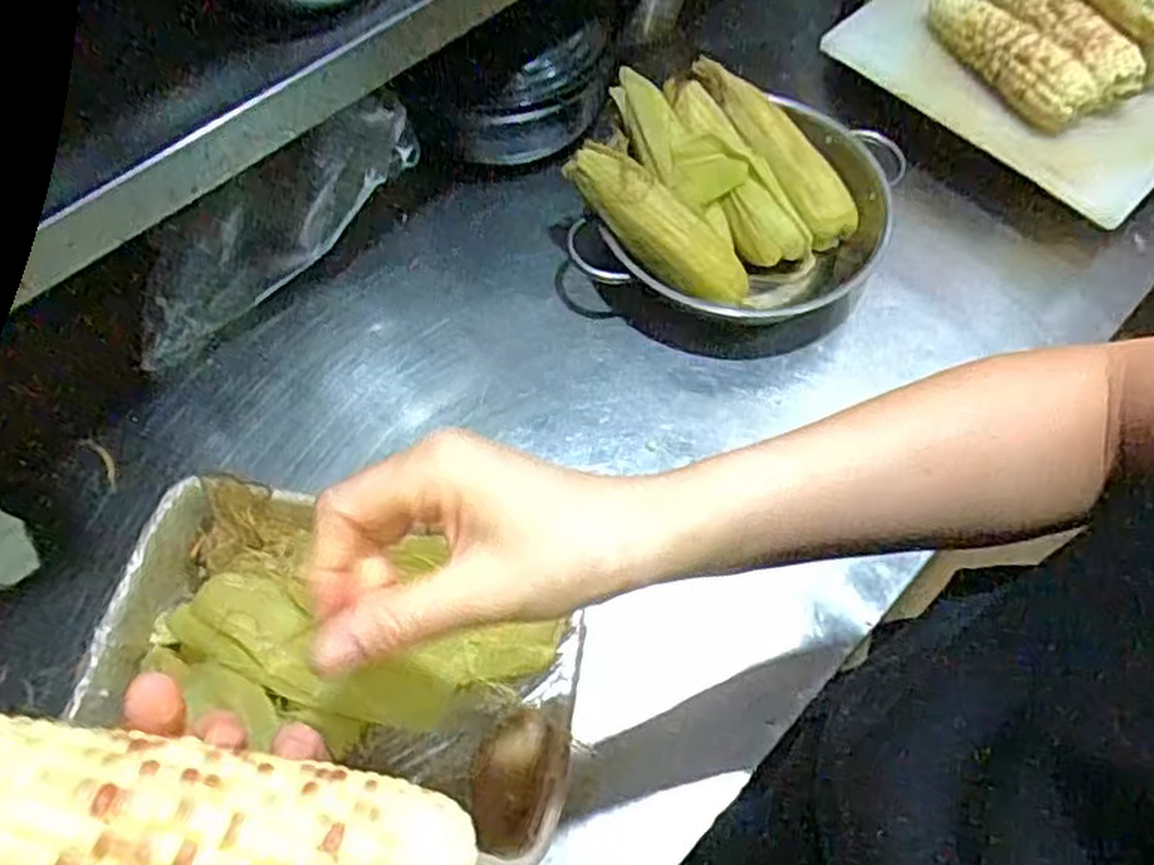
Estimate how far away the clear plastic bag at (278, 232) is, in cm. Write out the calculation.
Opposite edges: (140, 324), (408, 116)
Actual size ≈ 29.4 cm
Size in the image = √((408 − 140)² + (324 − 116)²) = 339 px
Focal length ≈ 830 px
Distance = focal length × actual size / size in the image = 830 × 29.4 / 339 = 72.0 cm
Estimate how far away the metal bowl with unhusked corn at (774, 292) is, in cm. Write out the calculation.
Opposite edges: (568, 227), (889, 225)
Actual size ≈ 30.0 cm
Size in the image = √((889 − 568)² + (227 − 225)²) = 321 px
Distance = focal length × actual size / size in the image = 830 × 30.0 / 321 = 77.6 cm
